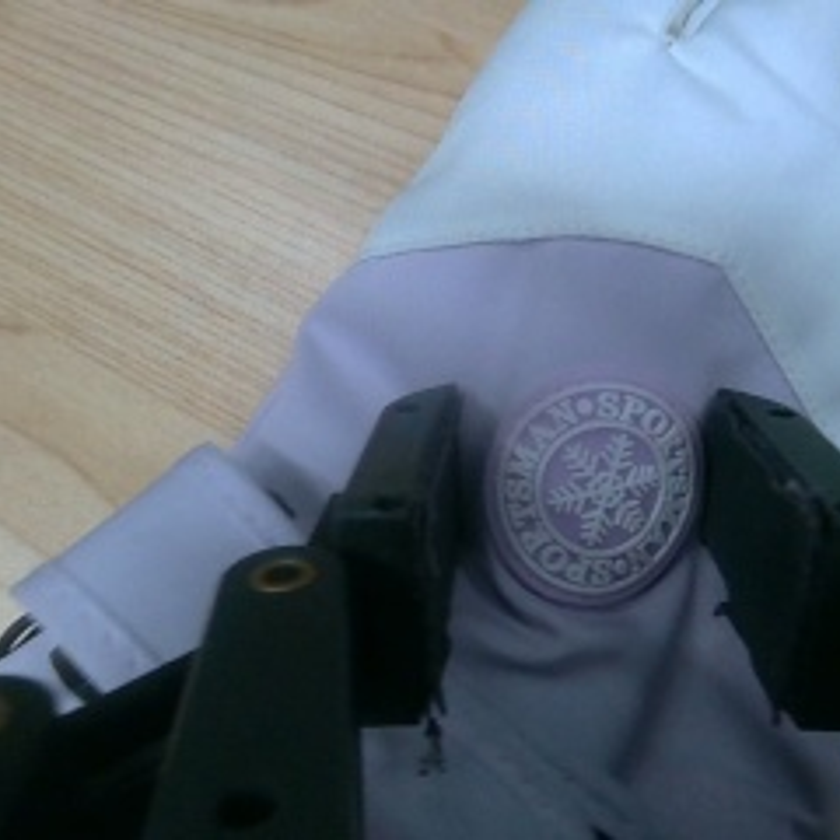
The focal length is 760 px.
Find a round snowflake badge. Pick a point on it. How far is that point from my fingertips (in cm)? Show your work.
Where the fingertips would meet: pixel (570, 463), depth ≈ 11.2 cm
Round snowflake badge: pixel (593, 491), depth ≈ 9.5 cm
Ahead = object depth - fingertip depth = 9.5 - 11.2 = -1.7 cm
Right of the fingertips ≈ 0.2 cm
Down from the fingertips ≈ 0.2 cm
Total distance = √(ahead² + right² + down²) = √((-1.7)² + 0.2² + 0.2²) = 1.7 cm
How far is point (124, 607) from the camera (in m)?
0.085
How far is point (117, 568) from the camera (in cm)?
8.8
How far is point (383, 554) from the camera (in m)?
0.070
